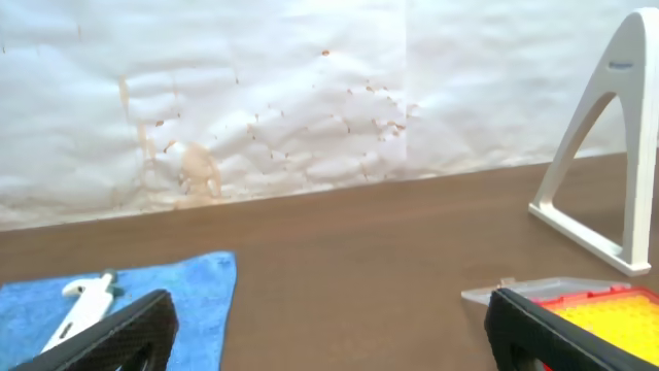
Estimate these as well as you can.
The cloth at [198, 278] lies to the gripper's left.
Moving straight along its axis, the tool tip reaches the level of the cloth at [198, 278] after 23.6 cm.
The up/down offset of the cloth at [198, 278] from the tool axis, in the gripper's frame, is 21.2 cm down.
